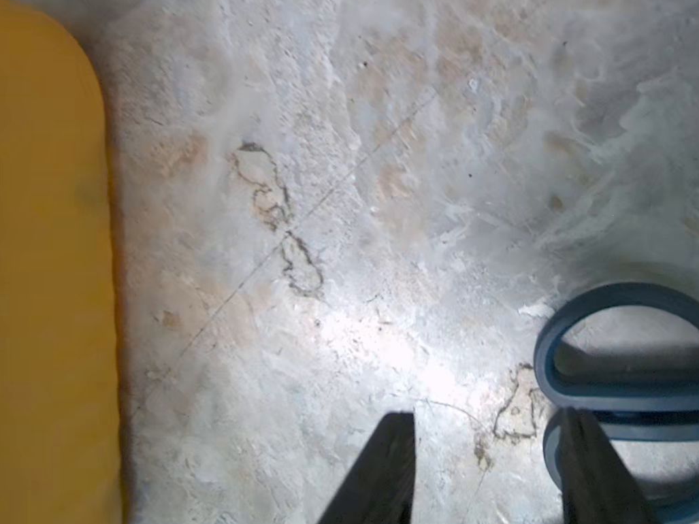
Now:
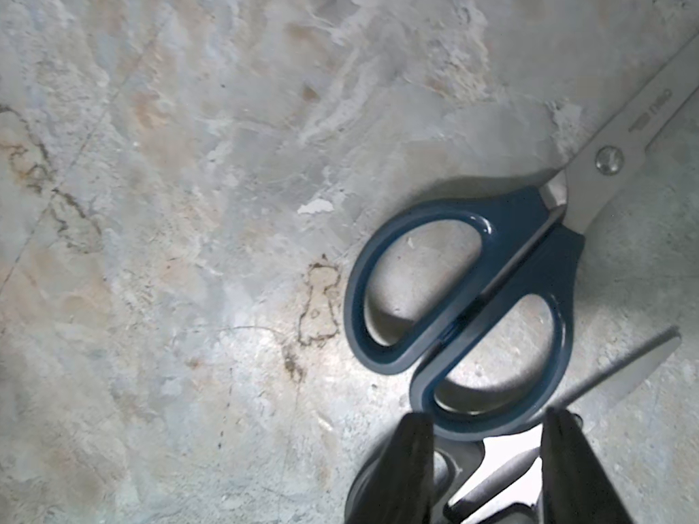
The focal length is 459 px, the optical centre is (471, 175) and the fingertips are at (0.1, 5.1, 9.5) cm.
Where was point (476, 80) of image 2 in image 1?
out of view
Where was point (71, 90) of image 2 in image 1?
[323, 145]
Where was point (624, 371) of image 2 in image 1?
out of view
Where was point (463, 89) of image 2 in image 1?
out of view
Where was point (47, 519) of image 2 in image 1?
[219, 522]
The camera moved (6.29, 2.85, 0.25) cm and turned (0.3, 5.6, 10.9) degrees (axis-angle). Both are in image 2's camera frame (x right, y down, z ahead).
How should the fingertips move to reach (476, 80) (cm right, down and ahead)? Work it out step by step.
Match in image 1: out of view, so can't triangulate
Estimated depth ≈ 13.7 cm
Right of the camera ≈ 0.1 cm
Down from the camera ≈ -2.6 cm
Offset = (right, down, depth) - fingertips = (0.1, -2.6, 13.7) - (0.1, 5.1, 9.5) = (0.0, -7.7, 4.2) cm
Would closing now pinch that exact spot? no
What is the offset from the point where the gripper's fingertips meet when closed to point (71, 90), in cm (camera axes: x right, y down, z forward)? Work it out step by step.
Match in image 1: (323, 145)
Lens distortion: small
Without the rotation = (323, 145) rotated by (-0.3, -5.6, -10.9) degrees = (269, 180)
Parallax in x = 269 - 71 = 198 px
Pixels from centre = 269 - 471 = -202 px
Depth = (focal length * move right - pixels from centre * move ahead) / parallax = (459 * 6.29 - (-202) * 0.25) / 198 = (2887.11 - (-50.5)) / 198 = 2937.61 / 198 = 14.8 cm
Right of the camera ≈ -13.0 cm
Down from the camera ≈ -2.6 cm
Offset = (right, down, depth) - fingertips = (-13.0, -2.6, 14.8) - (0.1, 5.1, 9.5) = (-13.1, -7.7, 5.3) cm
Would closing now pinch that exact spot? no
